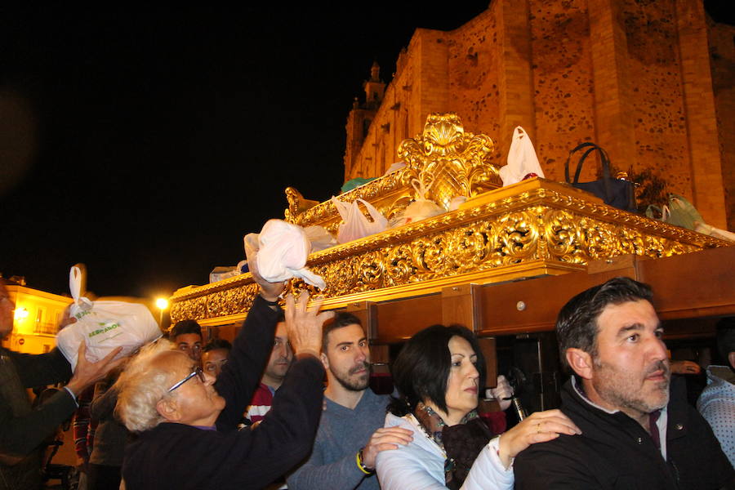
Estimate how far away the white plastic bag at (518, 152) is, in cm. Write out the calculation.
Edges: (516, 126), (533, 177)
Real span ≈ 29.8 cm
Span in pixels = √((533 − 516)² + (177 − 126)²) = 54 px
Focal length ≈ 560 px
Distance = focal length × real span / span in pixels = 560 × 29.8 / 54 = 309.0 cm
